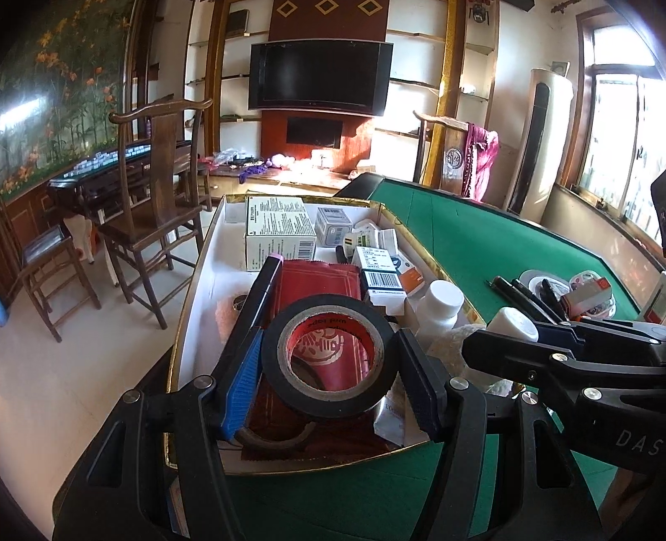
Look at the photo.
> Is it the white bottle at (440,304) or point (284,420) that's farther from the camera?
white bottle at (440,304)
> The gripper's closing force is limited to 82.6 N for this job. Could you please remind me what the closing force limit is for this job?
The closing force limit for this job is 82.6 N.
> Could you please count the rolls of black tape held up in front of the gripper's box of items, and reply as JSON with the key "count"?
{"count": 1}
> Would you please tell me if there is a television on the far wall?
Yes, there is a television mounted on the far wall.
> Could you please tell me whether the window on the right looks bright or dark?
The window on the right looks very bright, with daylight coming through it.
